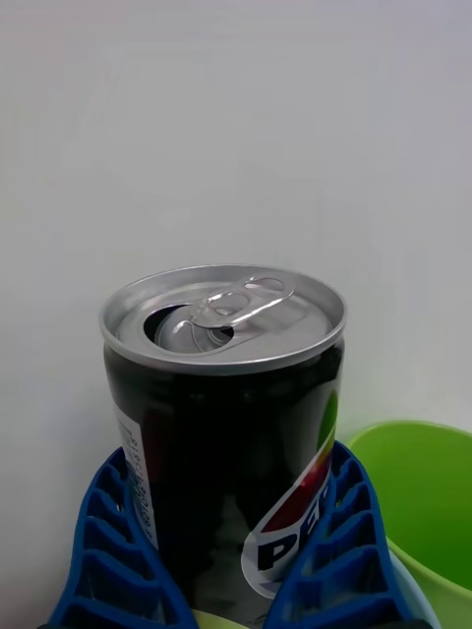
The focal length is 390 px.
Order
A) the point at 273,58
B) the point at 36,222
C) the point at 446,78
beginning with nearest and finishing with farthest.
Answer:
the point at 36,222
the point at 273,58
the point at 446,78

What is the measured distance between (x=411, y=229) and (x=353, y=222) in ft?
0.219

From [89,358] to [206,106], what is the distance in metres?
0.132

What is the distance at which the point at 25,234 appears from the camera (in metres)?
0.156

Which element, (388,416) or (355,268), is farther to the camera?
(388,416)

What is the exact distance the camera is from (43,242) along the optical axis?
159mm

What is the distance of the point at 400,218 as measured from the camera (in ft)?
0.918

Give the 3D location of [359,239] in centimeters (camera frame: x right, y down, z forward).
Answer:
(8.5, -5.3, 26.3)

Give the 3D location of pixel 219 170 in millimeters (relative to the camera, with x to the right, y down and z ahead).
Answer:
(-7, -73, 192)

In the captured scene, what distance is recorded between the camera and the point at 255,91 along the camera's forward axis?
0.629 ft

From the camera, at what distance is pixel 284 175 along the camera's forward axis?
21.2cm

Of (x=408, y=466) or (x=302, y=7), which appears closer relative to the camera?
(x=302, y=7)

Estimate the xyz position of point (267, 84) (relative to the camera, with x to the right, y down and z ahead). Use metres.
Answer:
(0.017, -0.118, 0.194)

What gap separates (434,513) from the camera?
35.7cm

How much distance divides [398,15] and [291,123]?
0.101m

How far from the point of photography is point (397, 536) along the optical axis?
367 mm

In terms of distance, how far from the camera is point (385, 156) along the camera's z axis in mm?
250

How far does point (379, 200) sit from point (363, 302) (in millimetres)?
74

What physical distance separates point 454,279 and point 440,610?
0.258 meters

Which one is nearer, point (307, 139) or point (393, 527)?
point (307, 139)

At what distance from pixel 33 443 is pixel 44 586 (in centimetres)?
9.7

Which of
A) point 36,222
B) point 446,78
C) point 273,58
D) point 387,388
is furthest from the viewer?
point 387,388

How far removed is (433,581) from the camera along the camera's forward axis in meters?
0.213
